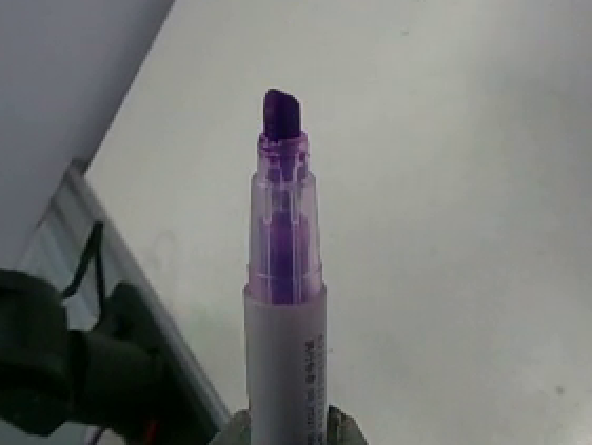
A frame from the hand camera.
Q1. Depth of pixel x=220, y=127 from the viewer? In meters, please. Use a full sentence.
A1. From the lens, pixel x=220, y=127 is about 0.633 meters away.

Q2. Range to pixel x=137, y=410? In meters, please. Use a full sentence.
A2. Looking through the camera, pixel x=137, y=410 is about 0.553 meters away.

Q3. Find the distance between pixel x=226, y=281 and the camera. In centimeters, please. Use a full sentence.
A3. The distance from the camera to pixel x=226, y=281 is 56.9 centimeters.

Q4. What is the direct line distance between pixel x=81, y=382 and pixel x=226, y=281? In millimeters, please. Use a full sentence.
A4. The distance from pixel x=81, y=382 to pixel x=226, y=281 is 117 millimeters.

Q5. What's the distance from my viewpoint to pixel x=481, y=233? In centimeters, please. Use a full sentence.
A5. Seen from the camera, pixel x=481, y=233 lies at a depth of 41.5 centimeters.

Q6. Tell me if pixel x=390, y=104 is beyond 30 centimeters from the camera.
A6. yes

